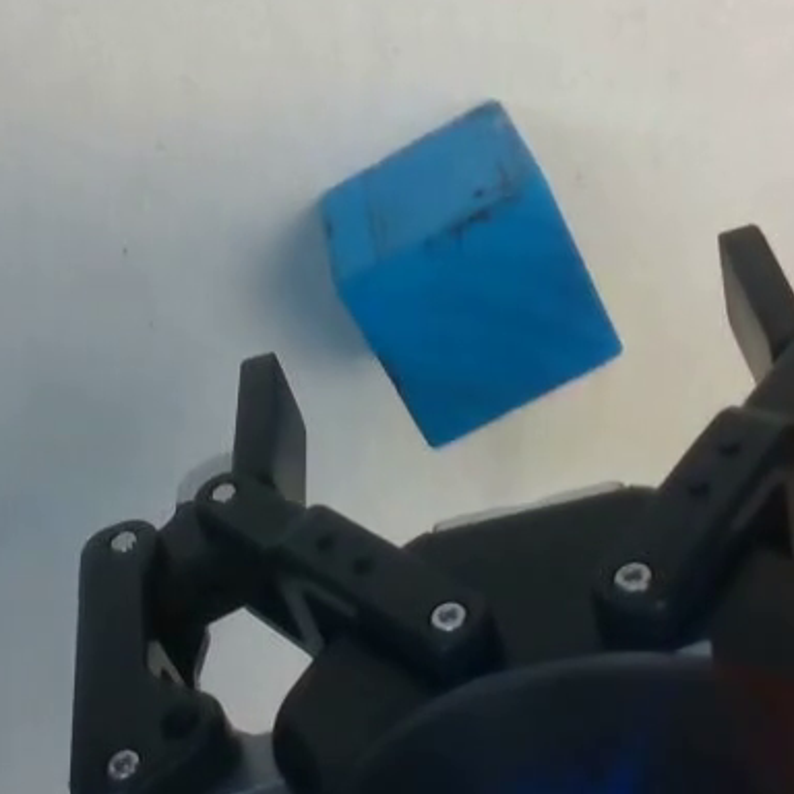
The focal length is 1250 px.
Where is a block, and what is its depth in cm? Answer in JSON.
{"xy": [470, 271], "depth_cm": 25.2}
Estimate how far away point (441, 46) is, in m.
0.29
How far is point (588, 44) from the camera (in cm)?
29.3
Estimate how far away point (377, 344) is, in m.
0.26
